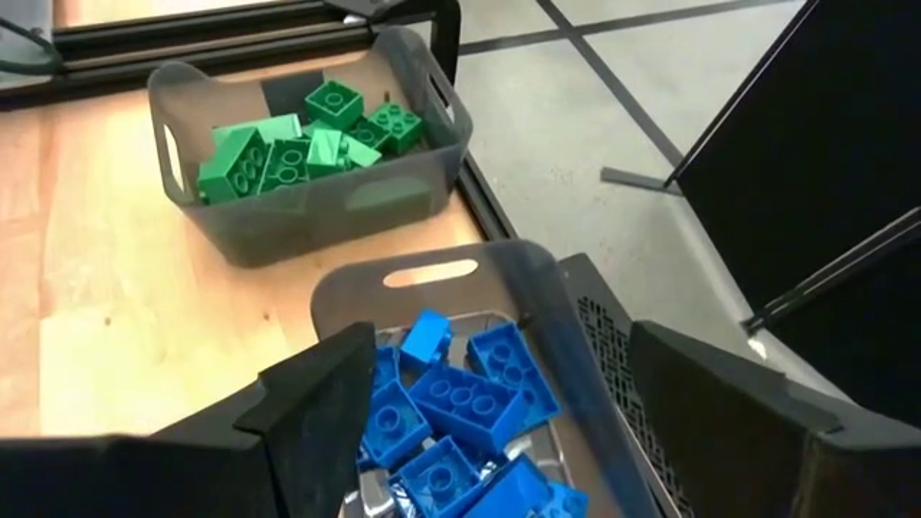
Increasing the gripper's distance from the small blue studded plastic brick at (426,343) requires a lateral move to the right.
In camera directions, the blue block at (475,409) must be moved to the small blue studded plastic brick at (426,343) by 0.03 metres left, 0.03 metres up and 0.03 metres forward.
